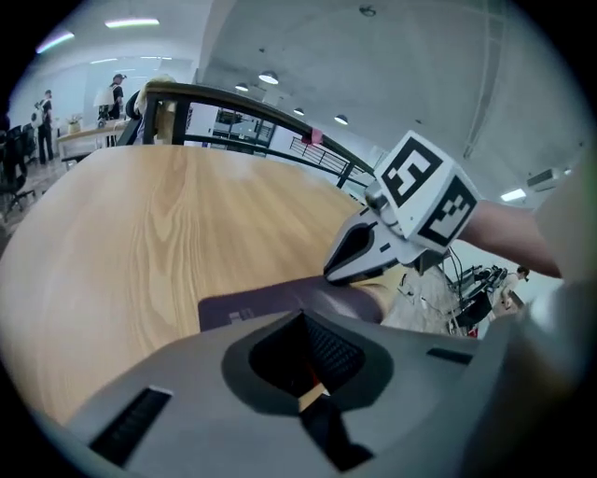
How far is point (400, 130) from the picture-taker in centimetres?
310.6

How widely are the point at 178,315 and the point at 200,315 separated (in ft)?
0.067

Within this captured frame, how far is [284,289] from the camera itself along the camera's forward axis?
0.152m

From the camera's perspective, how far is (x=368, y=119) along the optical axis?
3.505 metres

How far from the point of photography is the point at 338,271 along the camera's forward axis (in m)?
0.173

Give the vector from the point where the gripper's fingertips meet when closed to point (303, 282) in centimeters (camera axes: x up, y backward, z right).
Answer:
(-0.1, -6.3, -0.1)

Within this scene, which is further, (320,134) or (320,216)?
(320,134)

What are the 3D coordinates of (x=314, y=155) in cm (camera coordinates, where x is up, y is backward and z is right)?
(374.0, -570.9, 73.9)

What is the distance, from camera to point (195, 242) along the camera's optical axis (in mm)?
159

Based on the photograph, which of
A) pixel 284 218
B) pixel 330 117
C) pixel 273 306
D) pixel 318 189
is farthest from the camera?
pixel 330 117

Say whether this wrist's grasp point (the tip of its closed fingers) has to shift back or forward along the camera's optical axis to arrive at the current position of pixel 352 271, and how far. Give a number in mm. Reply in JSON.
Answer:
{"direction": "forward", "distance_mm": 47}

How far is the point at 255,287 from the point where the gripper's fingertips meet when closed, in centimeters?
7.2

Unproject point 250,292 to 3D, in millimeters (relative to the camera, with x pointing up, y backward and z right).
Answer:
(-57, -139, -51)

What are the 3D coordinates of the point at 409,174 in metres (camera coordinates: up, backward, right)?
(0.053, -0.091, 0.090)

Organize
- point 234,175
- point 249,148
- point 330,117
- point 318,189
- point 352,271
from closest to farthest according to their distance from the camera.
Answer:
1. point 352,271
2. point 234,175
3. point 318,189
4. point 249,148
5. point 330,117

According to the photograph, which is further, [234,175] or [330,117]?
[330,117]

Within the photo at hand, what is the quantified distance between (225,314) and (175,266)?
78 mm

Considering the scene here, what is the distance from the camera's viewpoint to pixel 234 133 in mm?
4284

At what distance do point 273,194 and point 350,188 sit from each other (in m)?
1.171

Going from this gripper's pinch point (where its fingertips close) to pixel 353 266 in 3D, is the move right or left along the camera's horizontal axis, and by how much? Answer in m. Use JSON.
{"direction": "right", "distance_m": 0.056}

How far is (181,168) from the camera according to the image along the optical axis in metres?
0.282

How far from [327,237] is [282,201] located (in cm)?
15.1

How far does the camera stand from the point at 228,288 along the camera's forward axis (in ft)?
0.452

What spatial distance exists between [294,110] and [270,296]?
7.113 meters

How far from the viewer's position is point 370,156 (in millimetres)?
4721

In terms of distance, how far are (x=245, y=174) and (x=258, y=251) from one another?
325 millimetres

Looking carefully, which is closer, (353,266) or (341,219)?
(353,266)
